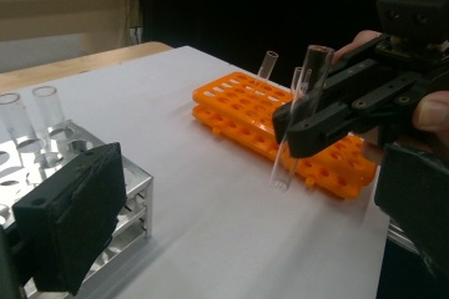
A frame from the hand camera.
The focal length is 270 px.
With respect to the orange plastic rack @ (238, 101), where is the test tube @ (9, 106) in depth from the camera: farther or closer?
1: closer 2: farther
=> 1: closer
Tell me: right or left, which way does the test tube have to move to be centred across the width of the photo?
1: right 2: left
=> 1: right
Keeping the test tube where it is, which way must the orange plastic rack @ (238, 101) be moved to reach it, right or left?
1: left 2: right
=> 1: left
